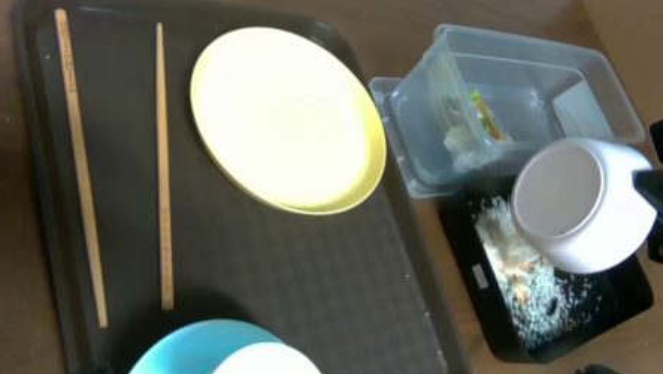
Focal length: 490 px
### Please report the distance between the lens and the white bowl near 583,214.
The white bowl near 583,214 sits about 36.9cm away.

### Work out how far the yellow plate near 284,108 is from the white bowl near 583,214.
approx 26.4cm

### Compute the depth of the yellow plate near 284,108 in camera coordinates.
Depth: 43.8cm.

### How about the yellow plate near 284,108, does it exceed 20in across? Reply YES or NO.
NO

